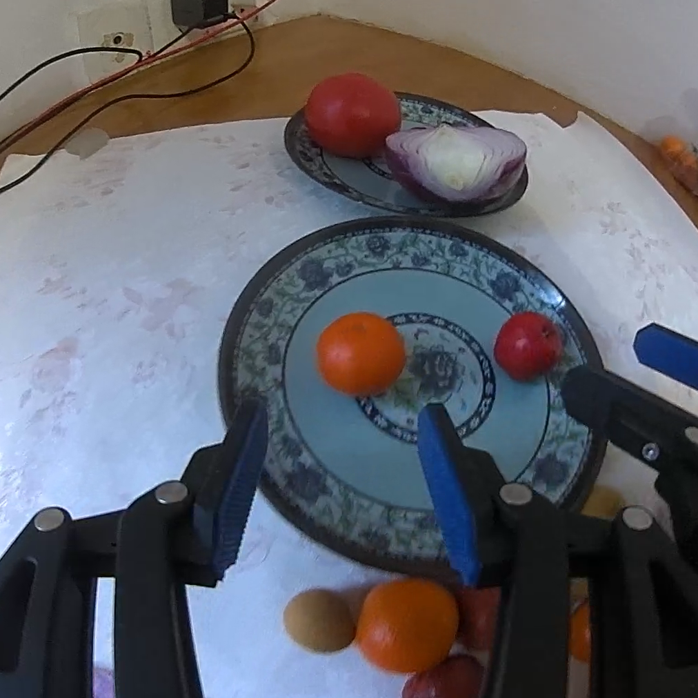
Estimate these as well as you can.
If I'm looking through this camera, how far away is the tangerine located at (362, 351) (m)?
0.156
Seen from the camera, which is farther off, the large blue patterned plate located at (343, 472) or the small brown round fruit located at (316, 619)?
large blue patterned plate
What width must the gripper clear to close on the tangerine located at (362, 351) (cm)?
3.5
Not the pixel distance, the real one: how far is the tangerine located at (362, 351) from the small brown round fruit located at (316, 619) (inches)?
3.8
